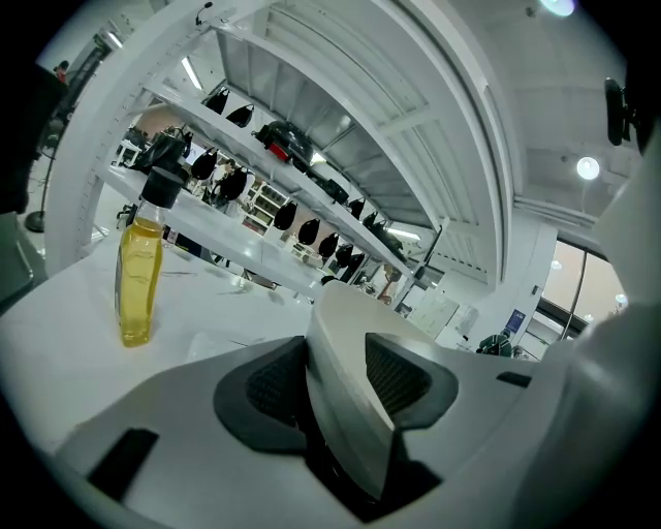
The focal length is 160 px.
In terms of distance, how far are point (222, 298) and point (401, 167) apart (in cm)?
100.5

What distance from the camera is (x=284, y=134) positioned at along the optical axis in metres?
0.53

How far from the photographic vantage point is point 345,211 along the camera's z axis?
0.74 metres

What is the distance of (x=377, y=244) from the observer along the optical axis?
904 millimetres

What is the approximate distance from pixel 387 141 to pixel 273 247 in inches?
78.39

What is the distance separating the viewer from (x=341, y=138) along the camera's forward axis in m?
0.85

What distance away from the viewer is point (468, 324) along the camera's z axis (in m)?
2.63

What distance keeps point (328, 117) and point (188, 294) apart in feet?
3.39

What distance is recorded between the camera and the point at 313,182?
634mm

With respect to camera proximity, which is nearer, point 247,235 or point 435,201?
point 247,235

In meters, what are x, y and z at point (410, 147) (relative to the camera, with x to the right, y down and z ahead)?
(0.994, -1.475, 1.602)

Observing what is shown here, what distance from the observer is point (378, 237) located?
1.07m

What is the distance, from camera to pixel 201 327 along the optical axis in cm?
20.4

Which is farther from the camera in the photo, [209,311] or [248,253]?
[248,253]

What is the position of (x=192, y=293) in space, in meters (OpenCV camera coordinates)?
(-0.281, 0.063, 0.249)

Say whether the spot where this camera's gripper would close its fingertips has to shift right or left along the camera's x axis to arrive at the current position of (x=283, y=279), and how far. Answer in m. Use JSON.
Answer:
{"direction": "left", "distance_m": 0.246}

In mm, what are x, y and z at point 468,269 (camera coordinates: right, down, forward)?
(3460, 167, 3244)

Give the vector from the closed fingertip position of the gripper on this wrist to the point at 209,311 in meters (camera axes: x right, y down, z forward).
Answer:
(-0.243, 0.040, 0.135)

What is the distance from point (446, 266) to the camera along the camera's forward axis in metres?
3.74

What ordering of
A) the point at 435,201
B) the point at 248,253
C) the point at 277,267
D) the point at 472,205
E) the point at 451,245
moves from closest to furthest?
the point at 248,253 < the point at 277,267 < the point at 472,205 < the point at 435,201 < the point at 451,245

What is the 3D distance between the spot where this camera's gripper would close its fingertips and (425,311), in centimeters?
407.5

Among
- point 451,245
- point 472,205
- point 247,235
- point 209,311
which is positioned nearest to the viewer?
point 209,311

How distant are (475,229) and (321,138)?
260.6 cm

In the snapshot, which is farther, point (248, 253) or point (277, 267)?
point (277, 267)

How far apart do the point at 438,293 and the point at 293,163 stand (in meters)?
4.01

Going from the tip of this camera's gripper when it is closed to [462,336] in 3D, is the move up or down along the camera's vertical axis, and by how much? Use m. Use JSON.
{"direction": "down", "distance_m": 1.524}

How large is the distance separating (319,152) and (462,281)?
425.0 cm
